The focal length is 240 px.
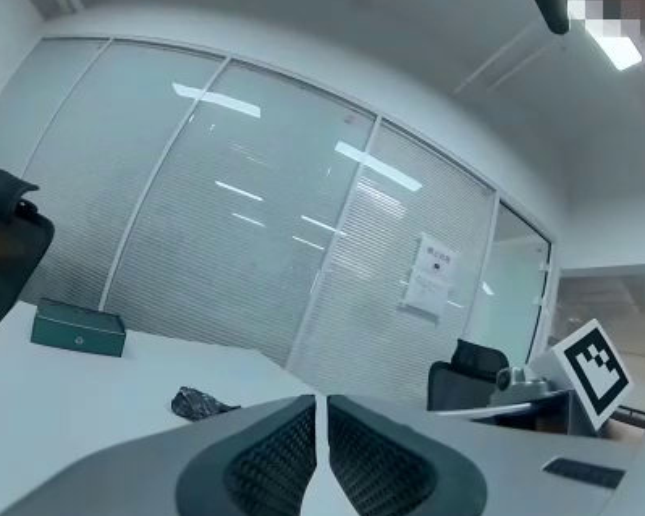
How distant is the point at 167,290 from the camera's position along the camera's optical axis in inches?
43.49

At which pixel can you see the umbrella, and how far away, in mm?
(201, 405), 416 mm

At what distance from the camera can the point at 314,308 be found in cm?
126.6

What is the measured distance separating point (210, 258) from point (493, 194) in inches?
79.48

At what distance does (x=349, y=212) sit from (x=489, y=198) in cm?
117.3

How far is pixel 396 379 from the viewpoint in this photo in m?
1.34

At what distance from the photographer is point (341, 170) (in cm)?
138.6

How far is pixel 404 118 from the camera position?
5.081ft

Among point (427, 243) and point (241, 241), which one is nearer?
point (241, 241)

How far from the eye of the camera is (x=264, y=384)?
2.483 ft

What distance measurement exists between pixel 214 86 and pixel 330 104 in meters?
0.72

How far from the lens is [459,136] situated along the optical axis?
1658mm

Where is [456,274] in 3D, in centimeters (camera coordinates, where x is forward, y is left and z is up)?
(150.6, -89.2, -9.8)

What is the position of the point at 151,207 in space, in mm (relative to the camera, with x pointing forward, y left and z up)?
(1121, 894, 276)

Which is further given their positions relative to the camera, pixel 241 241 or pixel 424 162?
pixel 424 162

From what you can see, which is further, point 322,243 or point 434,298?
point 434,298

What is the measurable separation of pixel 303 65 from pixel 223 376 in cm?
181.6

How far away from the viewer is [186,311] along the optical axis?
111.7 cm
